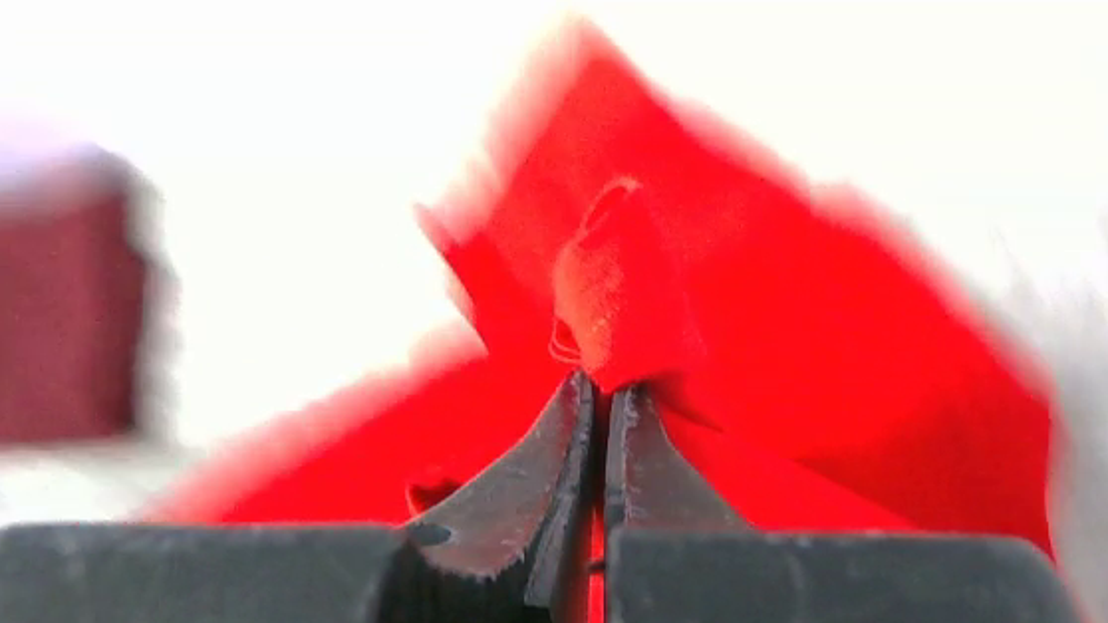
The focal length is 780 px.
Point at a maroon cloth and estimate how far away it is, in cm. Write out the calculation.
Location: (66, 274)
Endpoints: (66, 163), (66, 439)
Span in pixels = 439 − 163 = 276 px
Real span ≈ 21.3 cm
Distance = focal length × real span / span in pixels = 780 × 21.3 / 276 = 60.2 cm
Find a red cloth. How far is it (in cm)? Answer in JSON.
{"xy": [829, 387], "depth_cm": 34.6}
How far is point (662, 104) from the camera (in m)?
0.407
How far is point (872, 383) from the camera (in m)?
0.341
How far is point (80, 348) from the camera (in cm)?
54.8
